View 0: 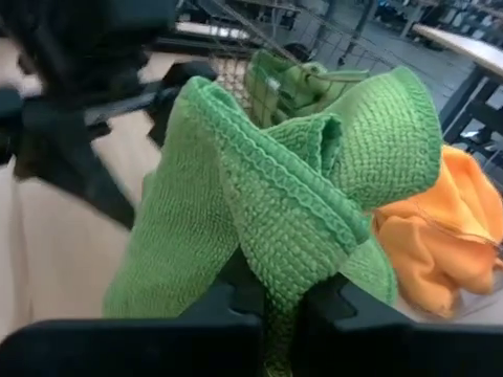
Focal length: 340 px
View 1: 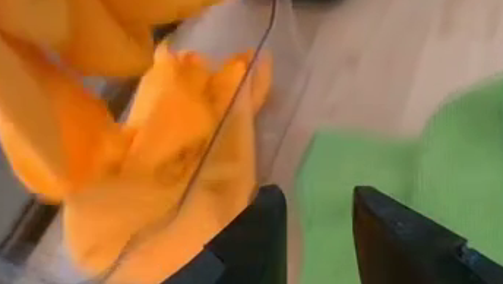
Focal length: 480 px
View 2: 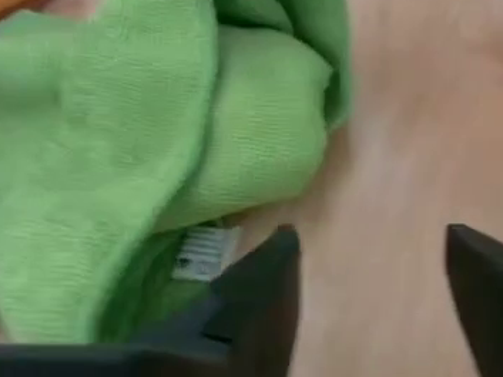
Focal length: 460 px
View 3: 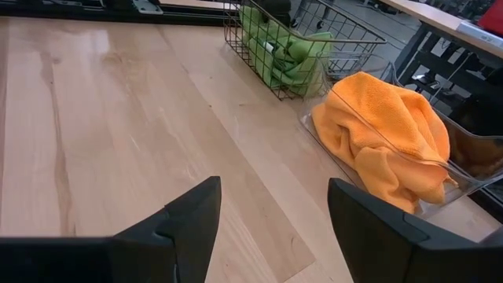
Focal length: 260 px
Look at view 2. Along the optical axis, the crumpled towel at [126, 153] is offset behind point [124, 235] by 2.5 centimeters.
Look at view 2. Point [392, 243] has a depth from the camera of 16.6 centimeters.
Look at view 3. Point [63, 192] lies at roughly 23.5 centimeters from the camera.
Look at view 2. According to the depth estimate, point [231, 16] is 17.9 centimeters from the camera.
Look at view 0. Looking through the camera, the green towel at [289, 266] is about 7.6 centimeters away.
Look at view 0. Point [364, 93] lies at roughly 10.4 centimeters from the camera.
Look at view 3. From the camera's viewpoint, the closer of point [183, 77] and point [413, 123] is point [413, 123].
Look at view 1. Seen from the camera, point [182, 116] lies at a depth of 30.0 centimeters.
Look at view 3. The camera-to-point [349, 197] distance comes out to 8.6 centimeters.
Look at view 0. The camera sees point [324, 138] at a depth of 9.7 centimeters.
